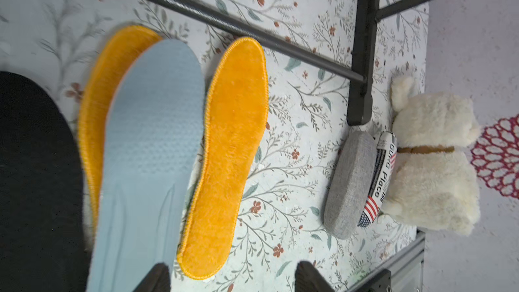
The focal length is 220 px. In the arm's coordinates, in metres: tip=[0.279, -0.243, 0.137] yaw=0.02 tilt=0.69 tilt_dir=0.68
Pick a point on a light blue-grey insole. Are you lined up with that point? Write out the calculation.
Light blue-grey insole: pixel (155, 114)
Where the gripper would land if lowered vertically: (162, 199)
Offset right in the picture: about -0.006 m
Offset up in the picture: about 0.071 m
Picture right, in the arm's axes = (cos(yaw), sin(yaw)) = (cos(0.02), sin(0.02)) = (1.000, 0.020)
Picture up, in the arm's axes = (-sin(yaw), cos(yaw)) = (-0.020, 1.000)
Move = offset right * picture right + offset up * picture up = -0.006 * (1.000, 0.020) + 0.071 * (-0.020, 1.000) = (-0.007, 0.071) m
Target = tip + move = (0.279, -0.243) + (-0.007, 0.071) = (0.272, -0.172) m
Distance to move = sqrt((-0.007)^2 + 0.071^2) = 0.071 m
Lined up (within 0.02 m)? 0.071 >= 0.02, so no
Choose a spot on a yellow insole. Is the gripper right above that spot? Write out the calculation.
Yellow insole: pixel (237, 103)
Where the gripper would land if lowered vertically: (162, 199)
Offset right in the picture: about 0.078 m
Offset up in the picture: about 0.085 m
Picture right, in the arm's axes = (cos(yaw), sin(yaw)) = (cos(0.02), sin(0.02)) = (1.000, 0.020)
Picture up, in the arm's axes = (-sin(yaw), cos(yaw)) = (-0.020, 1.000)
Move = offset right * picture right + offset up * picture up = 0.078 * (1.000, 0.020) + 0.085 * (-0.020, 1.000) = (0.076, 0.087) m
Target = tip + move = (0.279, -0.243) + (0.076, 0.087) = (0.355, -0.156) m
Distance to move = sqrt(0.076^2 + 0.087^2) = 0.116 m
Lined up (within 0.02 m)? 0.116 >= 0.02, so no
